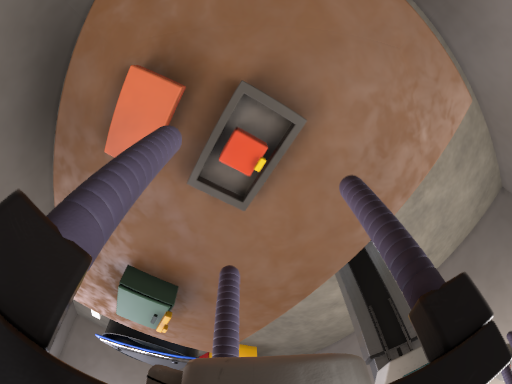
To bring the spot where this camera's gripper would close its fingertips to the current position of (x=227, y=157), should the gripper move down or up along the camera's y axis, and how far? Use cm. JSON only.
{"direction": "up", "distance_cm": 4.1}

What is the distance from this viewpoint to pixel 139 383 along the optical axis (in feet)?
6.353

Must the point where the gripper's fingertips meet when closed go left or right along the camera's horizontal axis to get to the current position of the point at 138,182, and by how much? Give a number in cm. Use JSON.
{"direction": "left", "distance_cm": 3.6}

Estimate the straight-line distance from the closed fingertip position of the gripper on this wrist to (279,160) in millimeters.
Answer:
84

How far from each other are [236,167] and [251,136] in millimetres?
34

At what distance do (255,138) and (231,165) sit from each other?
35 millimetres

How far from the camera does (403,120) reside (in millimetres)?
205

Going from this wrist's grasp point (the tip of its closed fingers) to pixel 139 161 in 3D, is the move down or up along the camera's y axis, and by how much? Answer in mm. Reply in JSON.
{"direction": "up", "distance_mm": 19}

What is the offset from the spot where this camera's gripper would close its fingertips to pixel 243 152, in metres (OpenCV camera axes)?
(-0.009, -0.046, 0.059)

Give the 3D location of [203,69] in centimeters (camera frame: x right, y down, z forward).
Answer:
(-5.1, -11.8, 17.8)

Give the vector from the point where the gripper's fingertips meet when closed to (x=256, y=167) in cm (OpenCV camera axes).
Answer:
(0.4, -3.2, 6.2)

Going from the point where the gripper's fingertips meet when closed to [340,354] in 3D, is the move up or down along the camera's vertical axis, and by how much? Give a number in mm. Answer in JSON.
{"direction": "down", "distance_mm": 29}

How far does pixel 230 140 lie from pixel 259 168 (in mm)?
39

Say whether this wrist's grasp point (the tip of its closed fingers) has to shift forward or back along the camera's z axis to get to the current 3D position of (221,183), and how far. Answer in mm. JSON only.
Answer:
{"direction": "forward", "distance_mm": 93}

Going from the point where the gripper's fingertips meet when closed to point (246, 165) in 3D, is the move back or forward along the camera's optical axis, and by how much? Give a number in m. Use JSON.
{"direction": "forward", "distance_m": 0.066}

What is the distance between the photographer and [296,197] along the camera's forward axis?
0.832ft

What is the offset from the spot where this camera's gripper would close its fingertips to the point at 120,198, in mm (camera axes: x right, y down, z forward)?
(-35, -6, -88)

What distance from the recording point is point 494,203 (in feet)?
4.337

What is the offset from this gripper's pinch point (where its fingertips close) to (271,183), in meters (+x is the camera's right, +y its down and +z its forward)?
(0.021, -0.018, 0.102)

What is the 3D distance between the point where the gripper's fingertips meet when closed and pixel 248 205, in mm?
95
